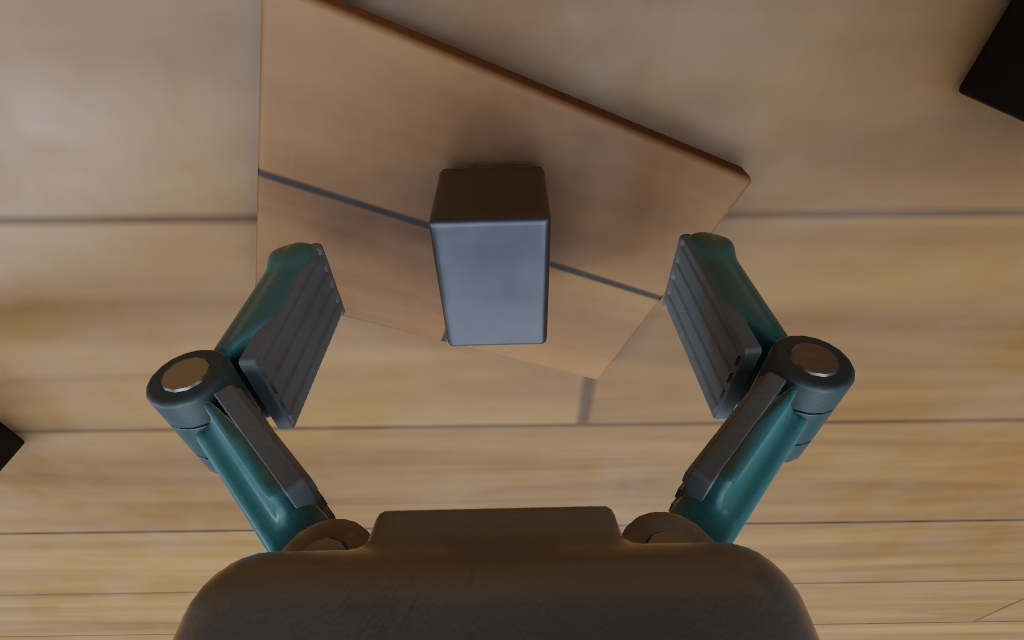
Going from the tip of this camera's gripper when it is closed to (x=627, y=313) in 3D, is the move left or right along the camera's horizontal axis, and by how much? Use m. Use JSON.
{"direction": "right", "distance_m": 0.046}

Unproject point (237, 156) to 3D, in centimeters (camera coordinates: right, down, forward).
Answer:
(-8.4, -5.0, 14.5)

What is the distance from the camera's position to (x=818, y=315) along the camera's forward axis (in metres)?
0.19

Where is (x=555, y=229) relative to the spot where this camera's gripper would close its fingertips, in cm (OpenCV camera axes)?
(1.7, -1.5, 1.6)

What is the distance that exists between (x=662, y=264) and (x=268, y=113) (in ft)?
0.42

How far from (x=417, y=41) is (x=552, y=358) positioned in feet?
0.40

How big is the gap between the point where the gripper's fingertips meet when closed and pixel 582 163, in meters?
0.04

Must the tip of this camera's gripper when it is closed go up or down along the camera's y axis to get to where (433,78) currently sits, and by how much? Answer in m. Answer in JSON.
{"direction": "up", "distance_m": 0.048}

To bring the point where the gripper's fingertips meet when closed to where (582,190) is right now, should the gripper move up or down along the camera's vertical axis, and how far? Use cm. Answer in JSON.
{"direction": "up", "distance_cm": 2.6}

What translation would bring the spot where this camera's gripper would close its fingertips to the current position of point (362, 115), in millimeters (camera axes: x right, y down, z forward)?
(-38, -42, -9)

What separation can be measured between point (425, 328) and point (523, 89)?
0.306ft

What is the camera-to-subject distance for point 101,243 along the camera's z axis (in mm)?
165

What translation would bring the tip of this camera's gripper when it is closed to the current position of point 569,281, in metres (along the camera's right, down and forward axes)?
(0.023, 0.000, 0.031)

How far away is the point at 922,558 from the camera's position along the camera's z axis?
0.37m

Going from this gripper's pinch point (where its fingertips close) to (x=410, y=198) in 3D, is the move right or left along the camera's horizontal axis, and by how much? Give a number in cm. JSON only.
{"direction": "left", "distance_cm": 2.8}

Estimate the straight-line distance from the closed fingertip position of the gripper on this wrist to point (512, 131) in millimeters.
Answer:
39

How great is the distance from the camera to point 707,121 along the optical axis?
13.9 centimetres

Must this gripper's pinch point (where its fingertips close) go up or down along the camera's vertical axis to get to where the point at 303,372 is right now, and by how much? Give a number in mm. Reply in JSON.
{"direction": "down", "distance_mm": 27}

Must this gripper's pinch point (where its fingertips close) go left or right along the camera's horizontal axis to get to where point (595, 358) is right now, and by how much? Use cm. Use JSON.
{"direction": "right", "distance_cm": 3.7}

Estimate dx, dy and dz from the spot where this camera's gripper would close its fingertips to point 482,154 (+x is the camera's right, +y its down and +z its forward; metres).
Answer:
(-0.006, -0.034, -0.001)
